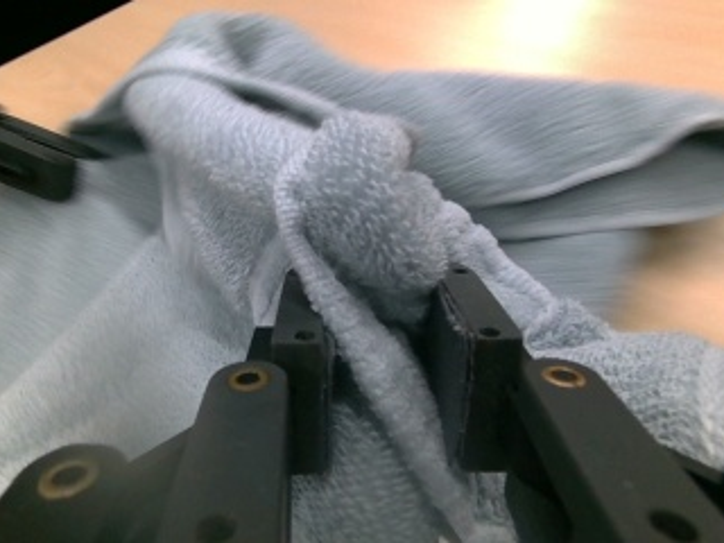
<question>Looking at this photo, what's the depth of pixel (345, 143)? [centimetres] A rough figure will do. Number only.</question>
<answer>9</answer>
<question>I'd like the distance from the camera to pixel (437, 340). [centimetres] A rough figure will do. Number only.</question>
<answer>9</answer>
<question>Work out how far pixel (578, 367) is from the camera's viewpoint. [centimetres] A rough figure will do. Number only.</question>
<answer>7</answer>
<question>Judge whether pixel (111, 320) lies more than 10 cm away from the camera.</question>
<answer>yes</answer>
